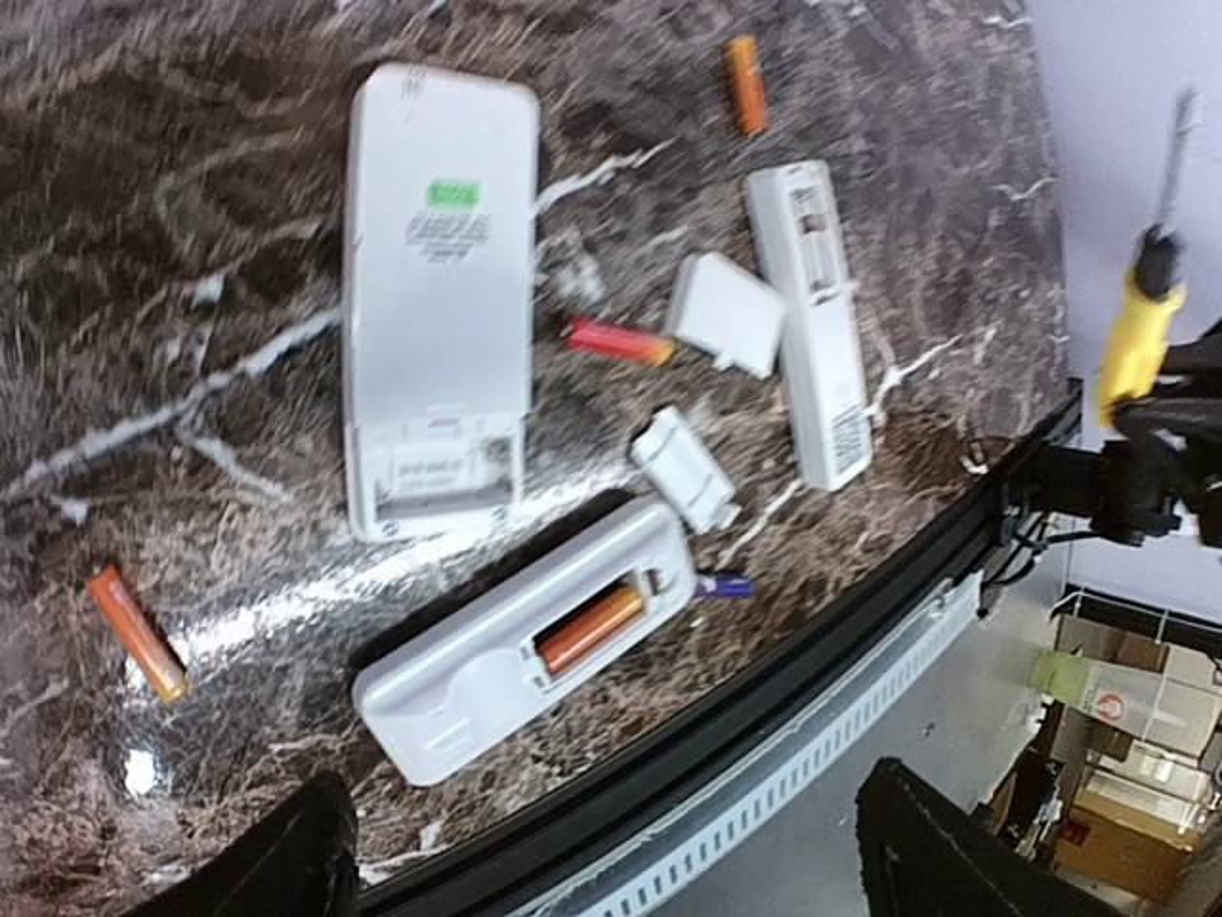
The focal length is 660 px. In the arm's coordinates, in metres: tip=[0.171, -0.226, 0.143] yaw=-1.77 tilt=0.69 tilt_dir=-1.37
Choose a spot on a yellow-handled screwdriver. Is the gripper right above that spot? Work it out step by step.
Yellow-handled screwdriver: at (1156, 291)
Going straight down, the gripper lands at: (361, 586)
Offset right in the picture ≈ 0.157 m
Offset up in the picture ≈ 0.090 m
Picture right, in the arm's axes = (cos(yaw), sin(yaw)) = (cos(-1.77), sin(-1.77)) = (-0.198, -0.980)
Picture up, in the arm's axes = (-sin(yaw), cos(yaw)) = (0.980, -0.198)
Move = offset right × picture right + offset up × picture up = 0.157 × (-0.198, -0.980) + 0.090 × (0.980, -0.198) = (0.057, -0.172) m
New position = tip + move = (0.171, -0.226) + (0.057, -0.172) = (0.228, -0.398) m
Length of the move = √(0.057² + (-0.172)²) = 0.181 m
Lined up (within 0.02 m)? 0.181 ≥ 0.02, so no
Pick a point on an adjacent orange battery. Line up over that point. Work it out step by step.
Adjacent orange battery: at (149, 650)
Going straight down, the gripper lands at: (361, 586)
Offset right in the picture ≈ -0.069 m
Offset up in the picture ≈ -0.006 m
Picture right, in the arm's axes = (cos(yaw), sin(yaw)) = (cos(-1.77), sin(-1.77)) = (-0.198, -0.980)
Picture up, in the arm's axes = (-sin(yaw), cos(yaw)) = (0.980, -0.198)
Move = offset right × picture right + offset up × picture up = -0.069 × (-0.198, -0.980) + (-0.006) × (0.980, -0.198) = (0.008, 0.069) m
New position = tip + move = (0.171, -0.226) + (0.008, 0.069) = (0.179, -0.157) m
Length of the move = √(0.008² + 0.069²) = 0.069 m
Lined up to begin with (within 0.02 m)? 0.069 ≥ 0.02, so no
